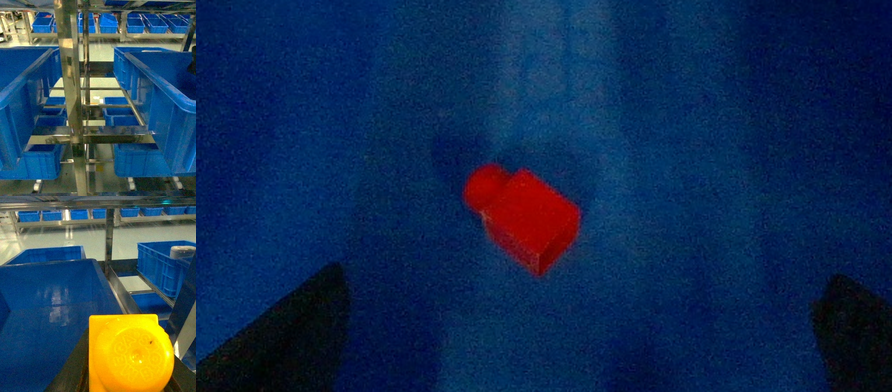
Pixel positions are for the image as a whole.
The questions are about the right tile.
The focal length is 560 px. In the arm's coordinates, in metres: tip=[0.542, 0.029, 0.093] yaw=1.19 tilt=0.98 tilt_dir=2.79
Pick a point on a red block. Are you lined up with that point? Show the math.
Red block: at (526, 214)
Where the gripper would land if lowered straight down: (568, 375)
Offset right in the image ~ -0.020 m
Offset up in the image ~ 0.069 m
Image right, in the arm's axes = (cos(yaw), sin(yaw)) = (cos(1.19), sin(1.19)) = (0.372, 0.928)
Image up, in the arm's axes = (-sin(yaw), cos(yaw)) = (-0.928, 0.372)
Move = offset right * image right + offset up * image up = -0.020 * (0.372, 0.928) + 0.069 * (-0.928, 0.372) = (-0.071, 0.007) m
Goal = tip + move = (0.542, 0.029) + (-0.071, 0.007) = (0.471, 0.036) m
Distance to move = sqrt((-0.071)**2 + 0.007**2) = 0.071 m
Lined up (within 0.02 m)? 0.071 >= 0.02, so no
